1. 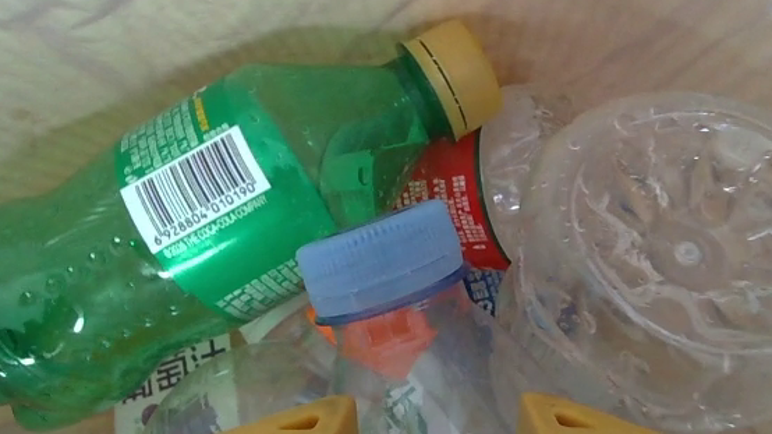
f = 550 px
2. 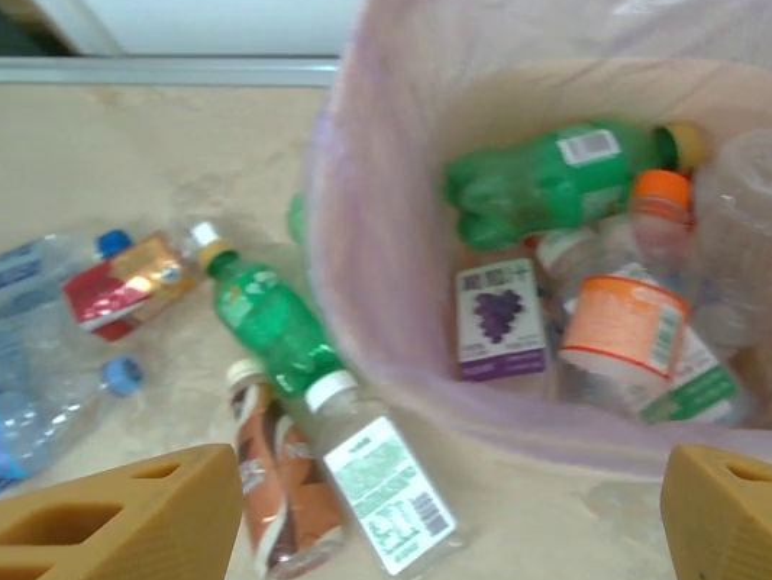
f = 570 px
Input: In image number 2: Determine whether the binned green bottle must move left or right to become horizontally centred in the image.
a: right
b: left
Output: b
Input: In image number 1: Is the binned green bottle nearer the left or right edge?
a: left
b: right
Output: a
